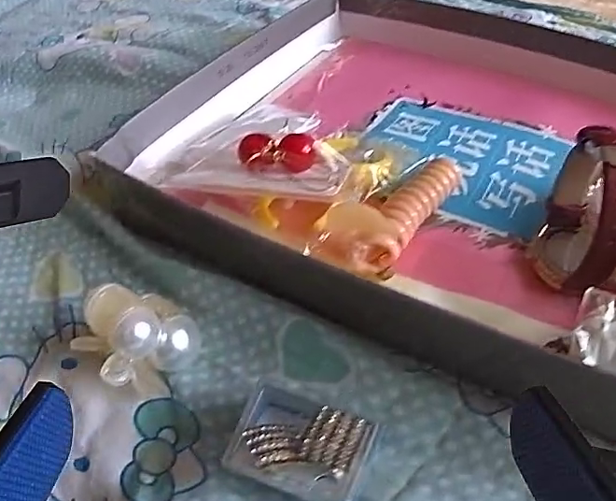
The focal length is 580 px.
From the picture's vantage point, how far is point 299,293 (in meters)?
0.21

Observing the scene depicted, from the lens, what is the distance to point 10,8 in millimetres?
559

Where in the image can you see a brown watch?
[595, 217]

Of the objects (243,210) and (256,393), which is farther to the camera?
(243,210)

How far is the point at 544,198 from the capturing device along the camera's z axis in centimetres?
25.3

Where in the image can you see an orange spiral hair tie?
(413, 207)

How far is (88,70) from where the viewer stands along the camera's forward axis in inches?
15.49

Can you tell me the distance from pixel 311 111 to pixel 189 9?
0.711ft

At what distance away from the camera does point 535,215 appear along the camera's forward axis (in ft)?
0.81

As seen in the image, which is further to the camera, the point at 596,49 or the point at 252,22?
the point at 252,22

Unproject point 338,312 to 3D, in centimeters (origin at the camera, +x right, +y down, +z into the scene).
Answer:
(1.1, 2.2, 20.6)

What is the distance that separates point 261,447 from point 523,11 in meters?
0.38

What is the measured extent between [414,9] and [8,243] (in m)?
0.29

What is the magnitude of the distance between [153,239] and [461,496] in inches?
6.53

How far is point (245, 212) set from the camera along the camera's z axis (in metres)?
0.25

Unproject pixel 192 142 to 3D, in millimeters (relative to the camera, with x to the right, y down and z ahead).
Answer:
(-62, -58, 303)

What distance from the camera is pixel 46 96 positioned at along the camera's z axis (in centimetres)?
39.5

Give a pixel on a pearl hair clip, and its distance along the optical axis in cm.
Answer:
(138, 338), 19.2 cm

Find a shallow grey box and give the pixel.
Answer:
(259, 278)

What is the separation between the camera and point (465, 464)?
179mm

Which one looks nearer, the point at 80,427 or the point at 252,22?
the point at 80,427
